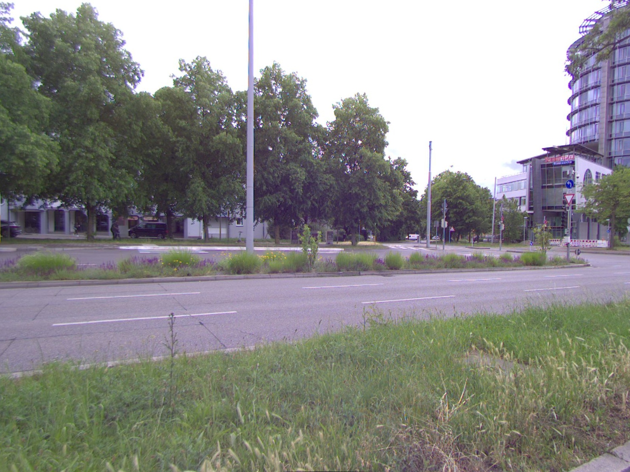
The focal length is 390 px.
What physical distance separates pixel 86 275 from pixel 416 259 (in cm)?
1352

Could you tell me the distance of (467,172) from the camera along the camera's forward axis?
2886 inches

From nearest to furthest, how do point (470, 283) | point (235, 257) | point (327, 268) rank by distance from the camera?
point (470, 283) < point (235, 257) < point (327, 268)

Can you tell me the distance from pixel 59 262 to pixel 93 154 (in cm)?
1553

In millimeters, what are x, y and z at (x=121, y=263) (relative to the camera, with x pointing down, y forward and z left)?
(896, 13374, 6562)

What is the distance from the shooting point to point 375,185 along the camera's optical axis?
35488 millimetres

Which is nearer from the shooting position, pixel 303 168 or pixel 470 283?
pixel 470 283

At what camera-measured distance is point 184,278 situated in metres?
13.0

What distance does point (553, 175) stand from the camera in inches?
2830

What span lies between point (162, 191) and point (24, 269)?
74.0 ft

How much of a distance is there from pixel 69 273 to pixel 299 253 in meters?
7.80

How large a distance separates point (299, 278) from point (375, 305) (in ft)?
17.0

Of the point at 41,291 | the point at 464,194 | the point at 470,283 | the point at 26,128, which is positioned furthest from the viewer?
the point at 464,194

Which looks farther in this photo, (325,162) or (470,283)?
(325,162)

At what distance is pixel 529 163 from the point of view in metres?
67.3

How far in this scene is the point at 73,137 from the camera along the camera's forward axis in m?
25.3

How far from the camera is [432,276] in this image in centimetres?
1480

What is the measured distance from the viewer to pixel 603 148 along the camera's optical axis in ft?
255

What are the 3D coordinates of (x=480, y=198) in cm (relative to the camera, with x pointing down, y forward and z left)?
(-590, 6214, -2683)

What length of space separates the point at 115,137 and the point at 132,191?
415cm

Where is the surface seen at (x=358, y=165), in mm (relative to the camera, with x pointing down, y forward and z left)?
(-6267, 35921, -4083)

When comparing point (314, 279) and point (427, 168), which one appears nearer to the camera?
point (314, 279)

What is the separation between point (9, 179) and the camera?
22.8m
